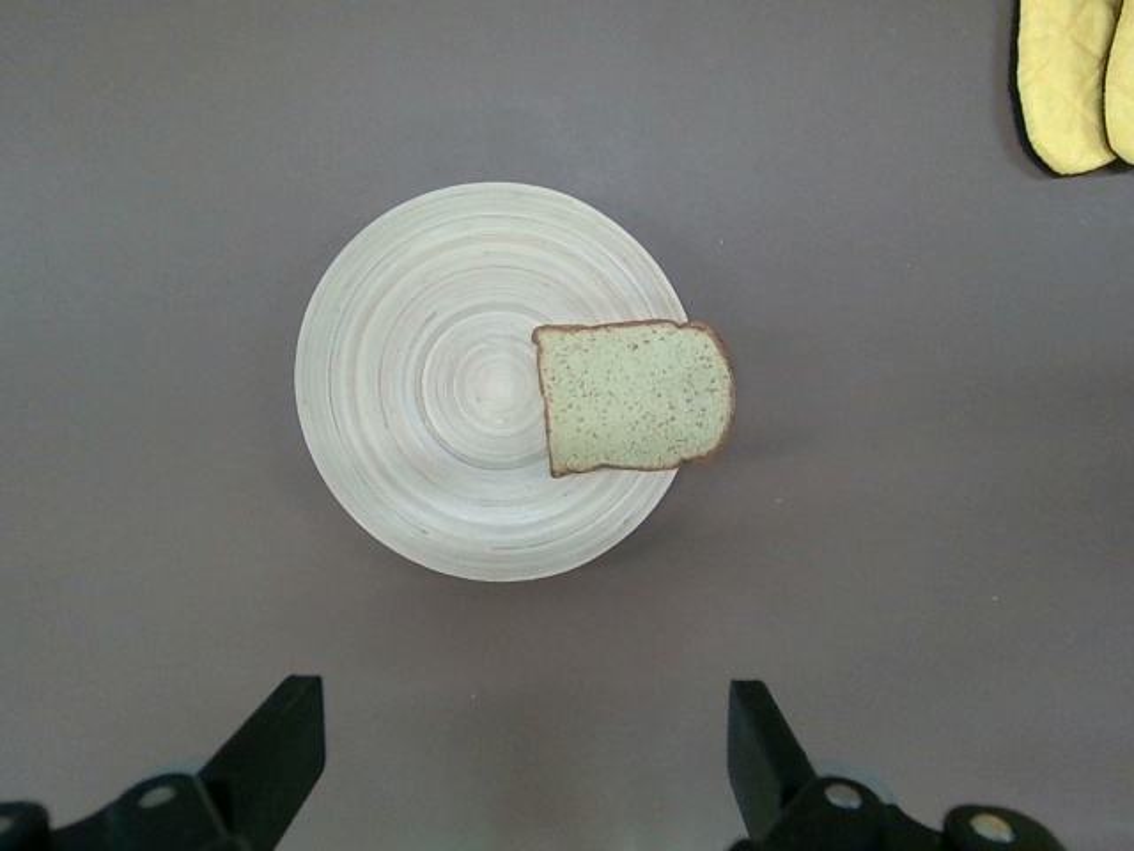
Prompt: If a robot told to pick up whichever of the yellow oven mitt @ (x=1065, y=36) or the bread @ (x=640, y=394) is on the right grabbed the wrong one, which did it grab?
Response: The bread

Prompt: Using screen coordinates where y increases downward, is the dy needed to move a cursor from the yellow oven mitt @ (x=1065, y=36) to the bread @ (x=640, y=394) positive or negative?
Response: Positive

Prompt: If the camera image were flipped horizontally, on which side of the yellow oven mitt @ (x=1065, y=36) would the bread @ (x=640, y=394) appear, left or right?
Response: Right

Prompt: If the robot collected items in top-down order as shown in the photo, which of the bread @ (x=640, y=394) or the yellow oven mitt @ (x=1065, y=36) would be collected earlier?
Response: The yellow oven mitt

